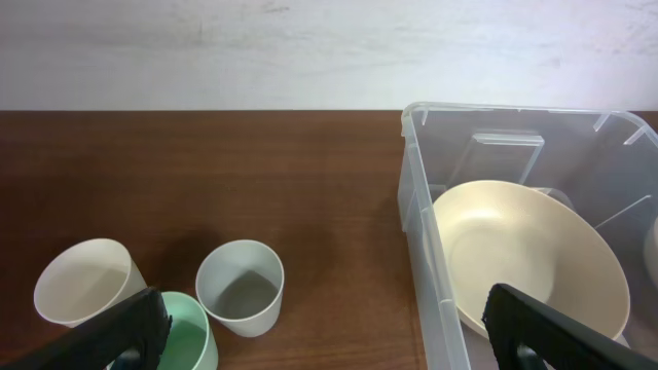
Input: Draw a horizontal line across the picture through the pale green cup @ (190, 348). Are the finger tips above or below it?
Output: In the picture, the finger tips are above the pale green cup @ (190, 348).
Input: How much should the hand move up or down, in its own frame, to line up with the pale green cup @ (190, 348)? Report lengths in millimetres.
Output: It's 216 mm down in the gripper's frame.
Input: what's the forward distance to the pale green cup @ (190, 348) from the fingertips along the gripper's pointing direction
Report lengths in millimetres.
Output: 151 mm from the fingertips.
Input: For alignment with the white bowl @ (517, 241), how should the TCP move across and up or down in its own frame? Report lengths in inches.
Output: Shift 8.8 in to the right and 6.4 in down.
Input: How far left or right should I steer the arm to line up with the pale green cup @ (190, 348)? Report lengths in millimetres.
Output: Roughly 137 mm to the left.
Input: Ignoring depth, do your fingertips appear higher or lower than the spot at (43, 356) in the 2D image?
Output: In the 2D image, the fingertips appear higher than the spot at (43, 356).
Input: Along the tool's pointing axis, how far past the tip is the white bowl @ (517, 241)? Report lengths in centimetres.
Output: Looks like 25.6 cm.
